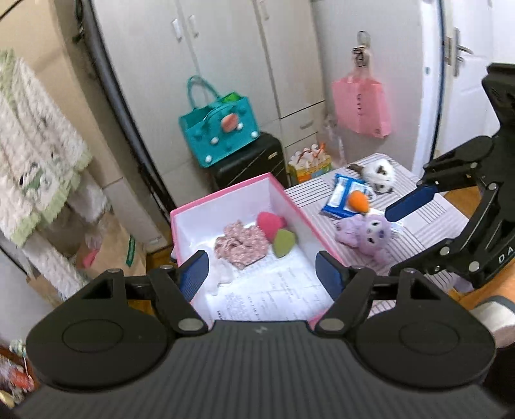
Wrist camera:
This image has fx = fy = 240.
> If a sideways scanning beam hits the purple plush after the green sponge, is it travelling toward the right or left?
right
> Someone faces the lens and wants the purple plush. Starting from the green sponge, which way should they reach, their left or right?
left
